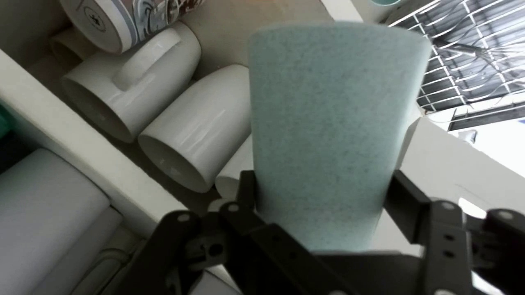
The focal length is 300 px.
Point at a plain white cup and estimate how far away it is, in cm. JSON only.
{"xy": [123, 87], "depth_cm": 30.1}
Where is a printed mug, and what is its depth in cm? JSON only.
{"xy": [117, 23], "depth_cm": 24.7}
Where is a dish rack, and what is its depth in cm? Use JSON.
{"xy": [473, 29], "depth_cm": 62.3}
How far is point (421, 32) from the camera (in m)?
0.687
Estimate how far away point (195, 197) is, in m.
0.431
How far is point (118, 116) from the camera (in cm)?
30.4
